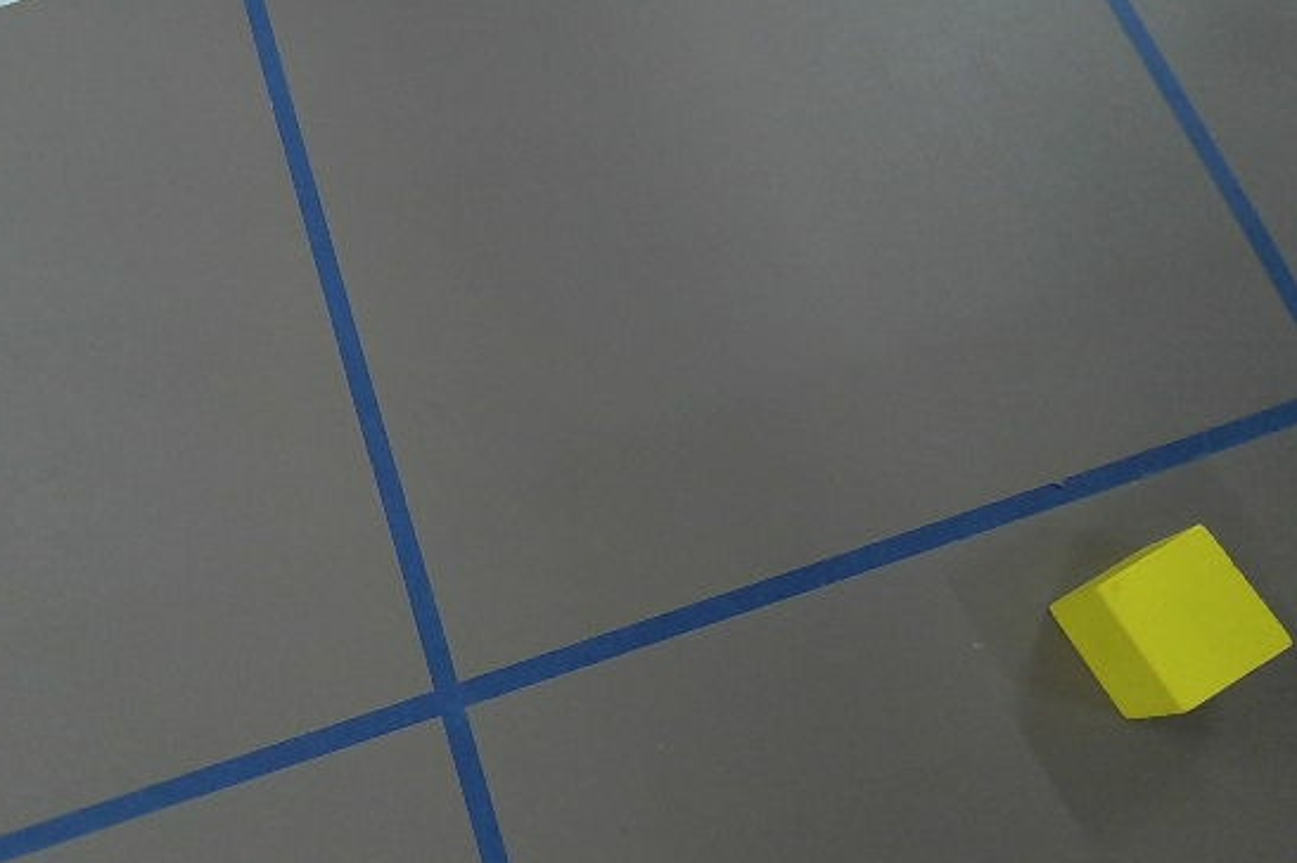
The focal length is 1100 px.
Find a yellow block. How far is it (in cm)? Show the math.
Location: (1170, 624)
Endpoints: (1095, 673), (1243, 579)
Span in the image = sqrt((1243 - 1095)**2 + (673 - 579)**2) = 175 px
Actual span ~ 6.4 cm
Depth = focal length * actual span / span in the image = 1100 * 6.4 / 175 = 40.2 cm
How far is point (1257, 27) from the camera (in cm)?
52.6
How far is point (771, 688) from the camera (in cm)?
44.2
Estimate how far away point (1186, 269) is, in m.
0.489
